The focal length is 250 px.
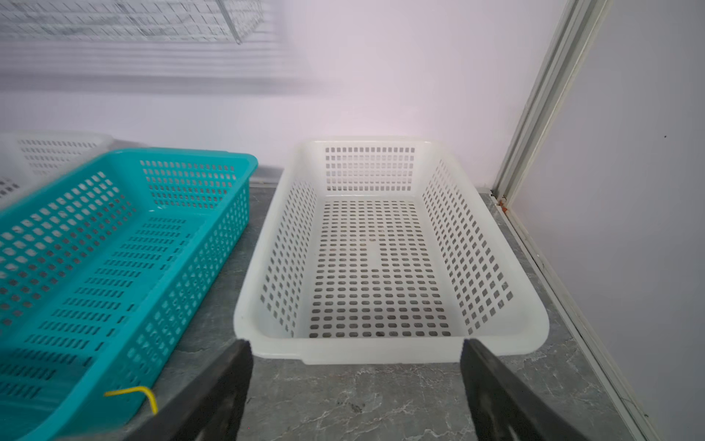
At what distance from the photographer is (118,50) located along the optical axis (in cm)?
41.0

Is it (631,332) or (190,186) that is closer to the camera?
(631,332)

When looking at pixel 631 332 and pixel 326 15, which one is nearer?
pixel 631 332

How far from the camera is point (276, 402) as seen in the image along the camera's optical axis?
249 mm

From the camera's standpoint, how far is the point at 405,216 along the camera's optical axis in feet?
1.46

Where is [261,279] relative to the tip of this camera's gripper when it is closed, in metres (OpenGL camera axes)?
(-0.088, -0.009, -0.137)

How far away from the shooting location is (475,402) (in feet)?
0.27

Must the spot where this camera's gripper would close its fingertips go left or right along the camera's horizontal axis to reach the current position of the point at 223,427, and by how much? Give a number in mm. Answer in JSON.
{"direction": "left", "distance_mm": 40}

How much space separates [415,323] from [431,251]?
0.374 feet

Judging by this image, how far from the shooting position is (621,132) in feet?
1.02

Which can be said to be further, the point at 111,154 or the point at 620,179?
the point at 111,154

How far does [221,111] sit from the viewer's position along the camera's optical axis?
18.39 inches

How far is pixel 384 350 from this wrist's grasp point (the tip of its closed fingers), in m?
0.10

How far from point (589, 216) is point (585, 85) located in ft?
0.59

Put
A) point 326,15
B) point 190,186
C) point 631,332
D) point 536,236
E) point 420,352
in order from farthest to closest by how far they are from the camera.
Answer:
1. point 536,236
2. point 190,186
3. point 326,15
4. point 631,332
5. point 420,352

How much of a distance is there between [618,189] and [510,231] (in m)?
0.15

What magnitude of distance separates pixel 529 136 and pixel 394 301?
38.0 cm

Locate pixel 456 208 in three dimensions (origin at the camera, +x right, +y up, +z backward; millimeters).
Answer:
(141, 5, -349)

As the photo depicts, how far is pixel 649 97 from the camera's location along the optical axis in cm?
28.3

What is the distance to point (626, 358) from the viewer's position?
29.5cm

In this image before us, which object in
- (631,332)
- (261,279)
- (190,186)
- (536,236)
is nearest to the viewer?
(261,279)

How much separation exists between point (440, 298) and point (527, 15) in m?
0.41

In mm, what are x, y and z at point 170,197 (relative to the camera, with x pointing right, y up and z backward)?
(-330, 24, -437)

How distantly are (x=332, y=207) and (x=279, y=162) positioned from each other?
0.544 ft

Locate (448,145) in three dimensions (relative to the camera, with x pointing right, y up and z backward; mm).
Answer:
(185, 125, -496)

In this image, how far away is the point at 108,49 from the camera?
41.0 cm

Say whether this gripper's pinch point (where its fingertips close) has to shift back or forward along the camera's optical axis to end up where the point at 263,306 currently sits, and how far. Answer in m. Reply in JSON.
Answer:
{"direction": "forward", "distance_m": 0.130}
